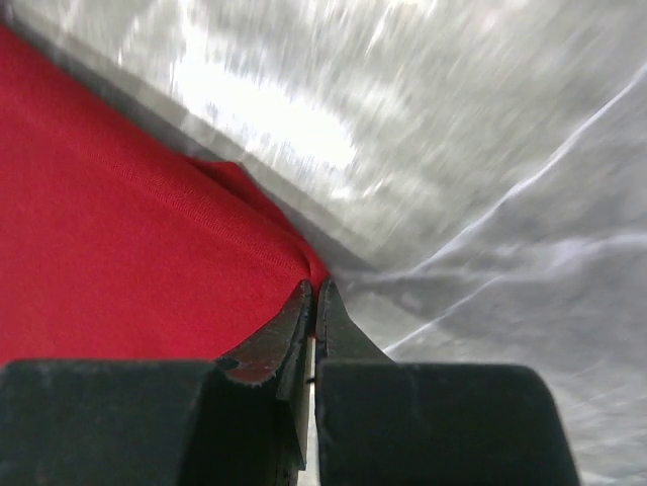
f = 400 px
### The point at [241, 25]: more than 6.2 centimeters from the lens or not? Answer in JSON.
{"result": true}

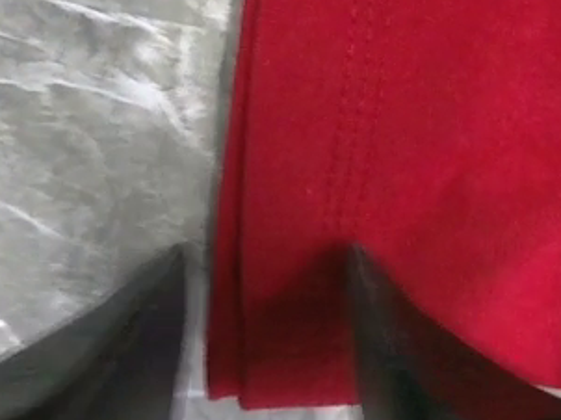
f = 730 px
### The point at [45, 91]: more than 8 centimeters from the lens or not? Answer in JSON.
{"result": true}

